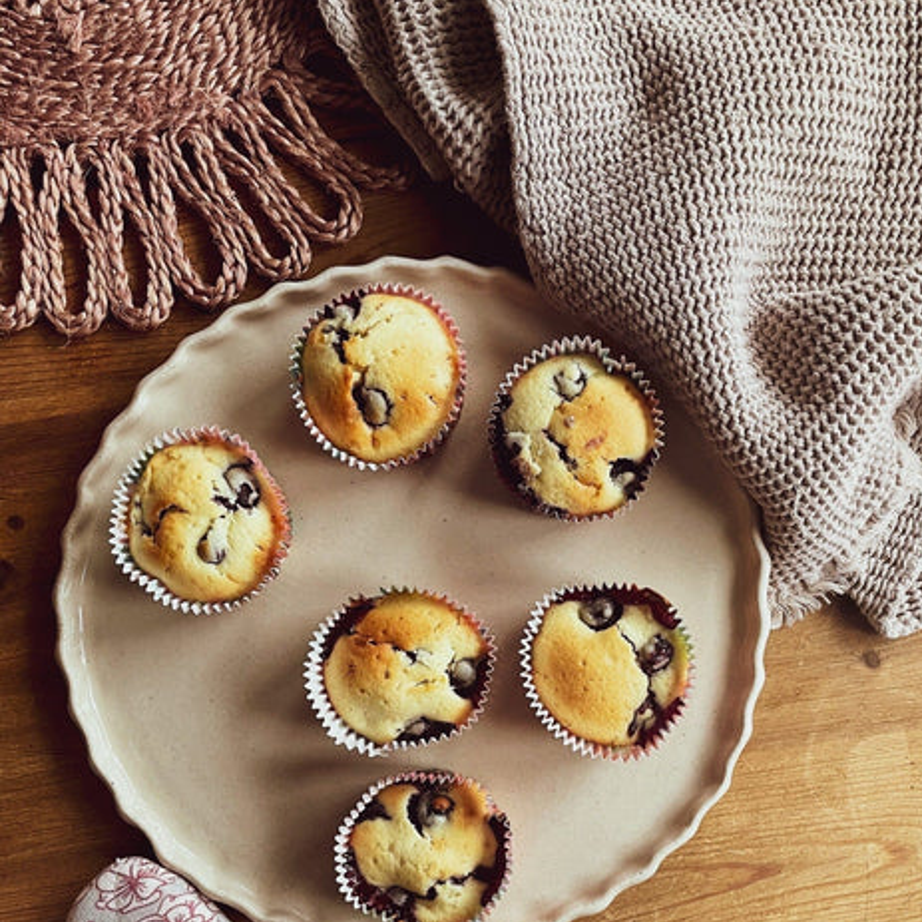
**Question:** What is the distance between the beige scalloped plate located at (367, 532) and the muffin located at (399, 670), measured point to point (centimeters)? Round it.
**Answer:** Approximately 6 centimeters.

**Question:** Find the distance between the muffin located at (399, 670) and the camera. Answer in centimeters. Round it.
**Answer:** Approximately 69 centimeters.

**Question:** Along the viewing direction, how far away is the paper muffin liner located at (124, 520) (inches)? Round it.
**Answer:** Approximately 28 inches.

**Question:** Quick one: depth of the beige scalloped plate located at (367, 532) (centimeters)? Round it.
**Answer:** Approximately 72 centimeters.

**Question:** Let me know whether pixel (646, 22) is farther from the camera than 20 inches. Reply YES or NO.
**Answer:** YES.

